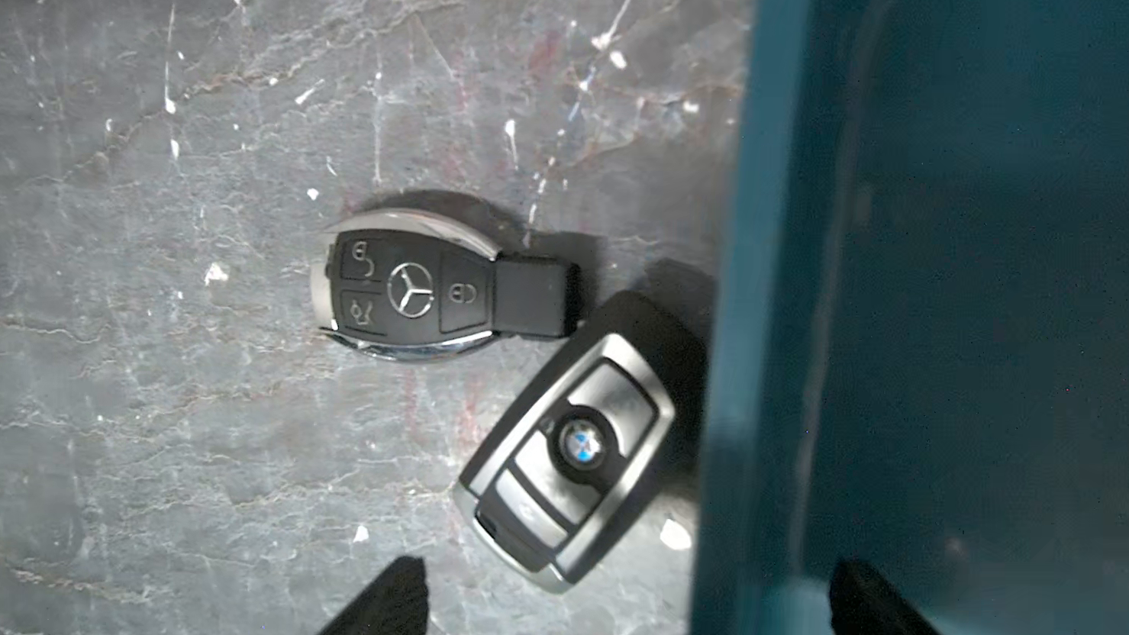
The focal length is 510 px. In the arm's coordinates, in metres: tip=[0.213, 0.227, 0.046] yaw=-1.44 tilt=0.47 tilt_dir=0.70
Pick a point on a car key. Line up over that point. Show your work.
Car key: pixel (564, 475)
Going straight down, the gripper lands at: (675, 497)
Gap right in the image ≈ -0.022 m
Gap up in the image ≈ 0.010 m
Image right, in the arm's axes = (cos(yaw), sin(yaw)) = (cos(-1.44), sin(-1.44)) = (0.130, -0.991)
Image up, in the arm's axes = (-sin(yaw), cos(yaw)) = (0.991, 0.130)
Move = gap right × image right + gap up × image up = -0.022 × (0.130, -0.991) + 0.010 × (0.991, 0.130) = (0.007, 0.023) m
New position = tip + move = (0.213, 0.227) + (0.007, 0.023) = (0.220, 0.250) m
Length of the move = √(0.007² + 0.023²) = 0.024 m
Lined up before the move (within 0.02 m)? 0.024 ≥ 0.02, so no
